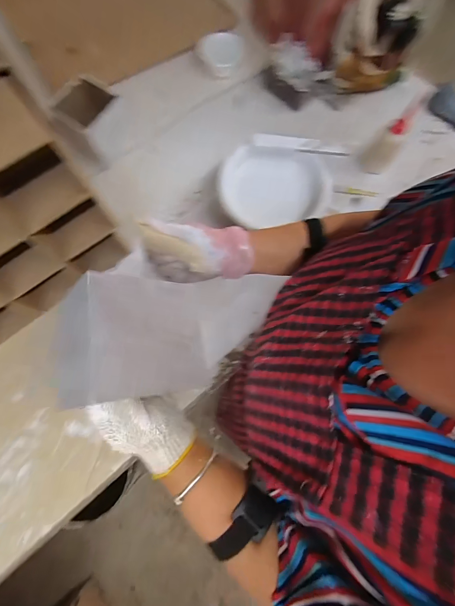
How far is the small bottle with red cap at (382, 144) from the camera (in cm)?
66.6
